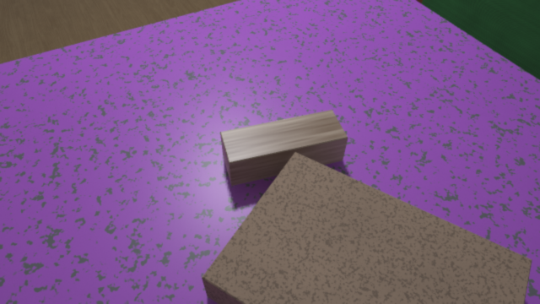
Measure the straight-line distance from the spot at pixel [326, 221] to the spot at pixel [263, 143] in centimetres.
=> 9
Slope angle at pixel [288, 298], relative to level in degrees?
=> 0
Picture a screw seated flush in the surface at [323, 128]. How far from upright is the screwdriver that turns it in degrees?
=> 0
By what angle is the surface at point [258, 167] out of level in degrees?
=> 90
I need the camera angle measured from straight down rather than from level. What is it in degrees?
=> 41
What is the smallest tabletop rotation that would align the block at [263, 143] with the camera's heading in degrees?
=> 73
